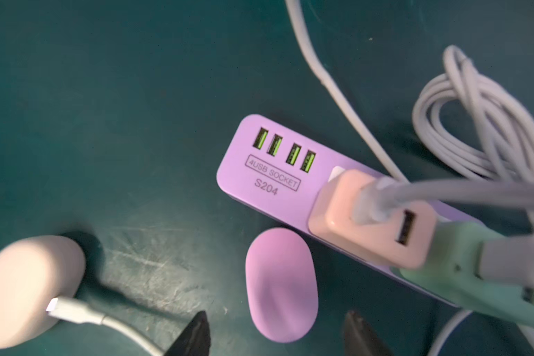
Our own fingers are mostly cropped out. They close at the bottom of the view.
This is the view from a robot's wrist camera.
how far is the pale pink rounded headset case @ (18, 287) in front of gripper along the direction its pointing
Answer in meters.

0.030 m

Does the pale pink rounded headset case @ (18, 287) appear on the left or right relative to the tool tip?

Left

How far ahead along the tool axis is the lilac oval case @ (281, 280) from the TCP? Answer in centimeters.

3.6 cm

